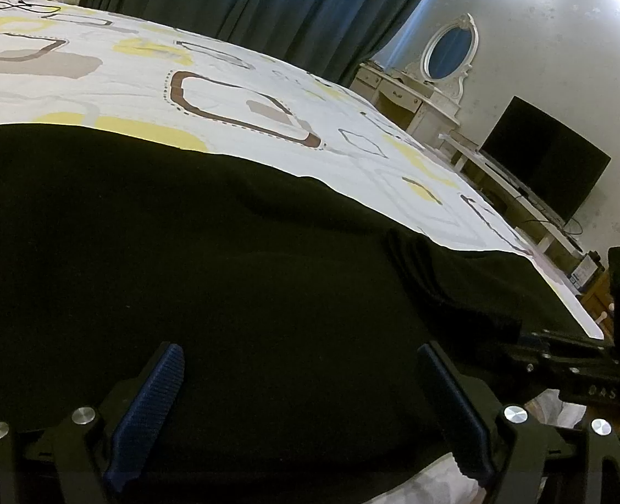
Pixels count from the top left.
[request] what is distance of the spot at 203,143 to the camera
Give it in cm. A rough figure will do. Spell it out.
[reply] Thirty-one centimetres
[request] From the camera, how far is the spot at 403,438? Give it in cm. A rough figure will do. Spell it out.
[reply] Fourteen centimetres
[request] the camera and the spot at 32,266 less than 7.2 centimetres apart? Return a boolean.
[reply] False
[request] Is the spot at 215,417 more remote from the camera than the spot at 143,77? Return a boolean.
[reply] False
[request] What is the depth value of the spot at 259,355? Give it in cm. A rough figure will do. Spell it out.
[reply] Fourteen centimetres
[request] distance from the spot at 203,143 to the spot at 403,438? Give it in cm. A rough figure will do. Spell it out.
[reply] Thirty centimetres
